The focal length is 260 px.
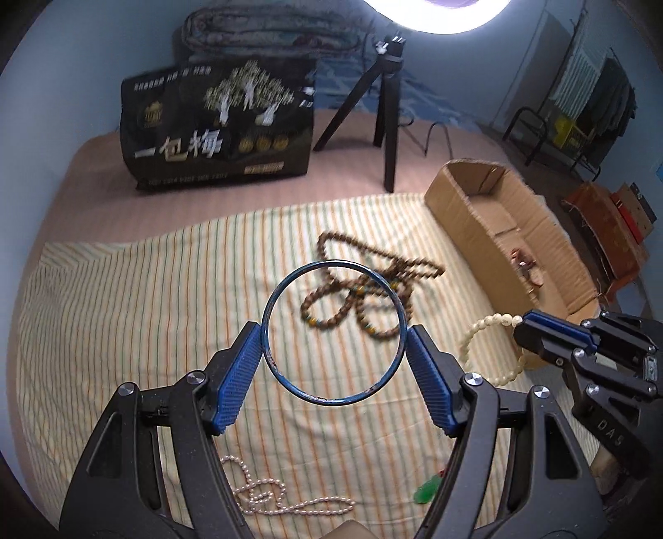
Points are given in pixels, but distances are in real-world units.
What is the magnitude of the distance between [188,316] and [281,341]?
3.31 inches

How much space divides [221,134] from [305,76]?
0.114 meters

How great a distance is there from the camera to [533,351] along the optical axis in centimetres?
11.4

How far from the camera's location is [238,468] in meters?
0.132

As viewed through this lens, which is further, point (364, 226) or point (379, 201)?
point (379, 201)

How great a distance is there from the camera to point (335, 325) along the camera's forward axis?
20.9cm

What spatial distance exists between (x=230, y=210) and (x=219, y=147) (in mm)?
74

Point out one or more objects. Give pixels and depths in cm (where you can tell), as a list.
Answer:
- thin blue bangle (331, 398)
- white pearl necklace (273, 498)
- brown wooden bead necklace (365, 285)
- black printed bag (219, 128): 23.4 cm
- black tripod (385, 120)
- striped cloth (145, 311): 18.1 cm

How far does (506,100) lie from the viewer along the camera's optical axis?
140.2cm

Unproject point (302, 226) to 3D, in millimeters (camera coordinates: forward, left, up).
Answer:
(261, 30, 36)

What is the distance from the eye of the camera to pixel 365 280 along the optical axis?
0.752 feet

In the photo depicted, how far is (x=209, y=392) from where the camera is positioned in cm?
6.9

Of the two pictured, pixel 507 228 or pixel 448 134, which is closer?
pixel 507 228

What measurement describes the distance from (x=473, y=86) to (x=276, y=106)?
1.920 m

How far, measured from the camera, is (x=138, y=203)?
0.807ft

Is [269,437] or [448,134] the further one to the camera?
[448,134]

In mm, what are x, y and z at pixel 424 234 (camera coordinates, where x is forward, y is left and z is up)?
(284, -108, 32)

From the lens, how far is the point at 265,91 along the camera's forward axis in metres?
0.229
